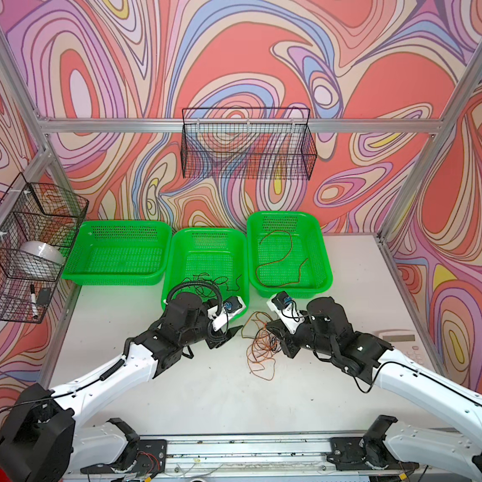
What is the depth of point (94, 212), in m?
1.186
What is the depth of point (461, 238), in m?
0.868
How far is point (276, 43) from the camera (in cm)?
80.3
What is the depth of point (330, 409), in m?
0.820
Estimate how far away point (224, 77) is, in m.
0.855
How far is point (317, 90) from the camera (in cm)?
88.5
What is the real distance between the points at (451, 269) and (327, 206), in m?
0.457
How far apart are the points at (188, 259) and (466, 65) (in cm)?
99.2
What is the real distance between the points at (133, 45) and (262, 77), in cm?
35.3
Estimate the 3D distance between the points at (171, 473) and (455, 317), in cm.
88.2
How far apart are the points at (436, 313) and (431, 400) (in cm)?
61.4
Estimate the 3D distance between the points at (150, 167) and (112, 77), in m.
0.279
